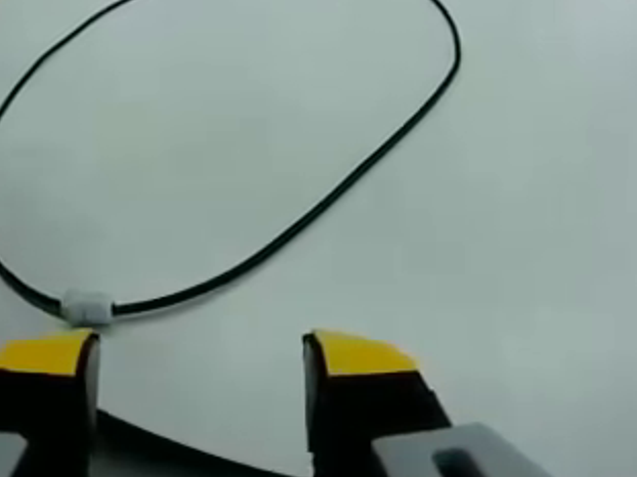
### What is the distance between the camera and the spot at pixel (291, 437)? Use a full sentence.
The spot at pixel (291, 437) has a depth from the camera of 0.214 m.

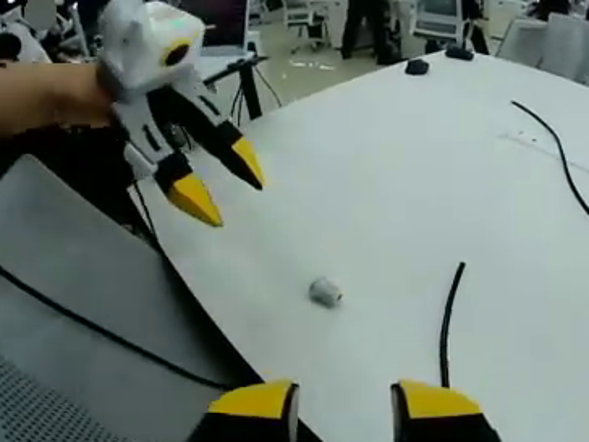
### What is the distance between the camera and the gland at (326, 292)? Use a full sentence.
The gland at (326, 292) has a depth from the camera of 0.333 m.

